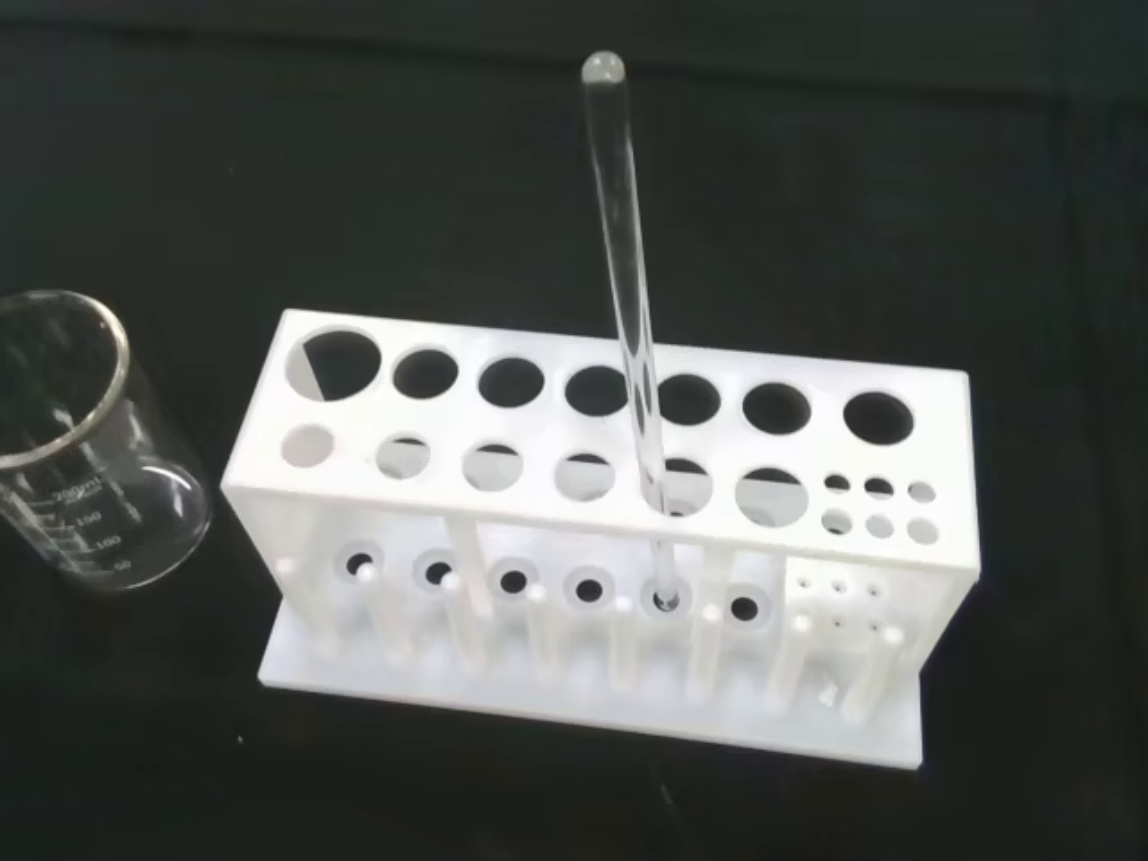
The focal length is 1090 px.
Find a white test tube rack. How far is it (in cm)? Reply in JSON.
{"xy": [592, 556], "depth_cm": 41.0}
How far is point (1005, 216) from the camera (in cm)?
50.6
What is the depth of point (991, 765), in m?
0.37
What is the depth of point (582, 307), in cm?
48.1
